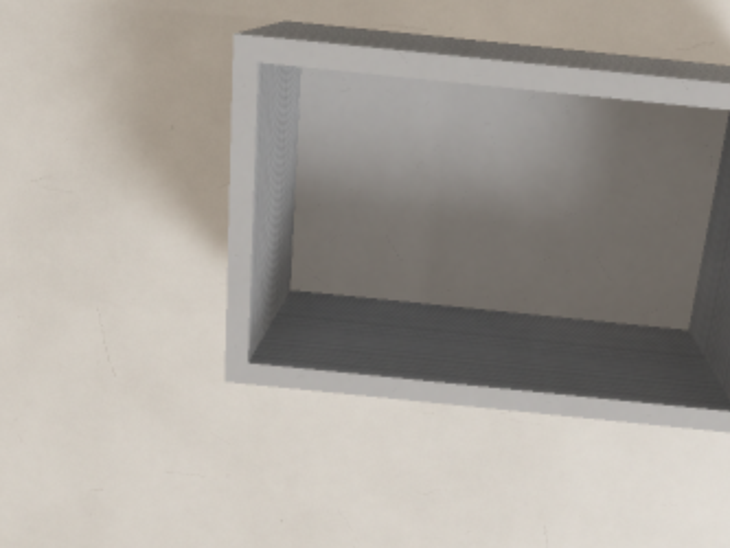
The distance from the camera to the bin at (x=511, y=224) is 34 centimeters.
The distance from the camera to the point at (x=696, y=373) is 30 centimeters.
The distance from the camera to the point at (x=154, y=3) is 33 centimeters.
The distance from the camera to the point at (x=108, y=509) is 39 centimeters.
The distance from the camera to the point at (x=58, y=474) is 38 centimeters.
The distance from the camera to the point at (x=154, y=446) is 38 centimeters.
